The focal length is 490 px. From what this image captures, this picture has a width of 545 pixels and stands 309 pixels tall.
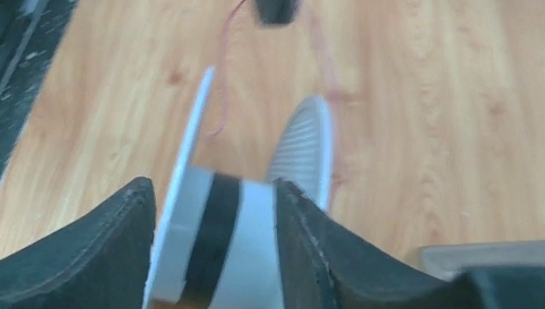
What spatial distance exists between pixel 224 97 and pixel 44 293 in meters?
0.405

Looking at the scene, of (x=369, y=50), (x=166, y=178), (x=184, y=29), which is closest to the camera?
(x=166, y=178)

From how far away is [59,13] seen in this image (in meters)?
0.480

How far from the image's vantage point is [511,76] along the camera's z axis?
22.92 inches

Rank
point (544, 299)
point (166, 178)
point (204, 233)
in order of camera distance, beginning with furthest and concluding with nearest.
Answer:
1. point (166, 178)
2. point (204, 233)
3. point (544, 299)

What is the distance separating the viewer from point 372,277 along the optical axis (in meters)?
0.076

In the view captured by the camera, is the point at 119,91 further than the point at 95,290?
Yes

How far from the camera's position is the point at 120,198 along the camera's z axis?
0.124 m

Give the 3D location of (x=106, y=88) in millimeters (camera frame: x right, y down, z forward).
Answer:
(-153, -61, 435)

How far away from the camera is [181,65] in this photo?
0.470 meters

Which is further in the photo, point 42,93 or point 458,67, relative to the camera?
point 458,67

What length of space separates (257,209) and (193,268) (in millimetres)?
47

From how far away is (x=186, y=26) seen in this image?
494 millimetres

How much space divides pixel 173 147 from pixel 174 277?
0.185m

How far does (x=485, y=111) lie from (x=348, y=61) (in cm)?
15.9

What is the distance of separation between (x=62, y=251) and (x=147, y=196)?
0.046m

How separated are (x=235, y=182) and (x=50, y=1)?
34.4cm

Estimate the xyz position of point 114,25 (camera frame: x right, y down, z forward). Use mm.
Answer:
(-159, -130, 472)

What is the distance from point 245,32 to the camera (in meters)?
0.511

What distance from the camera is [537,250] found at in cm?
44.4

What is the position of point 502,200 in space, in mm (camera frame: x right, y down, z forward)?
(222, 45, 491)

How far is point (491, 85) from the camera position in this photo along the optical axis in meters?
0.567
